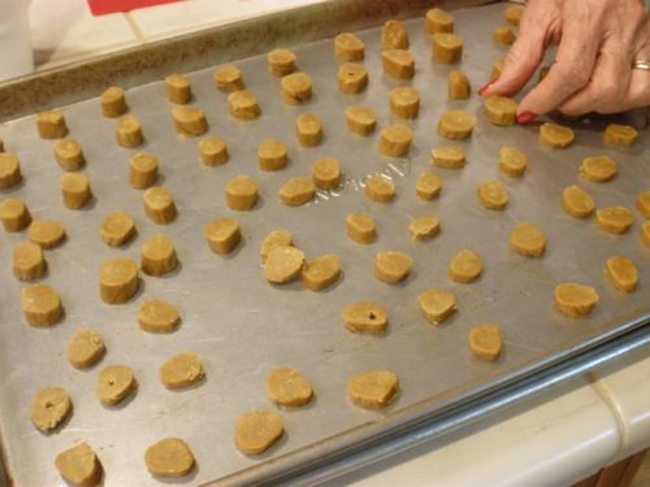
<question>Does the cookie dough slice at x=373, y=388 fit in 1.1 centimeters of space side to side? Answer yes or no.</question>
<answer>No.</answer>
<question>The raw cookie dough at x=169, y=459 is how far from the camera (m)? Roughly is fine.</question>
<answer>0.58 meters.</answer>
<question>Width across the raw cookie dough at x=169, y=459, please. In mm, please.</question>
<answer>25 millimeters.</answer>
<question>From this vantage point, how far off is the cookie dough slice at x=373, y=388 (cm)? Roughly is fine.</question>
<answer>60 centimeters.</answer>
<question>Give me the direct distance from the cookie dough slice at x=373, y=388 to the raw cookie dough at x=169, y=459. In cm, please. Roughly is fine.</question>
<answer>11 centimeters.</answer>
